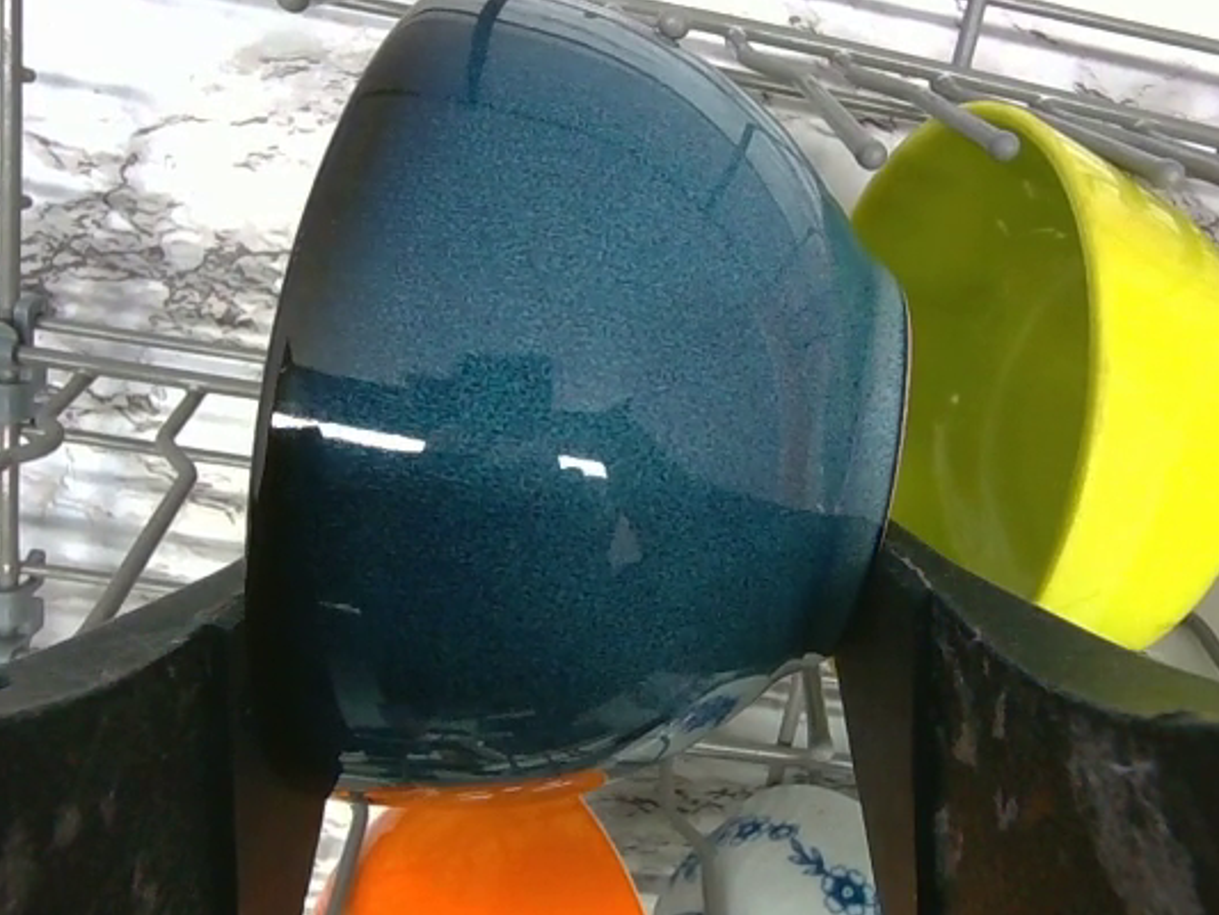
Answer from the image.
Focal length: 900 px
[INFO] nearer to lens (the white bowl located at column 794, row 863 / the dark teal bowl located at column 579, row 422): The dark teal bowl
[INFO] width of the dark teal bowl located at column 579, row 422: 71 millimeters
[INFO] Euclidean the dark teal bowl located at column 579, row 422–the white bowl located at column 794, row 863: 177 millimeters
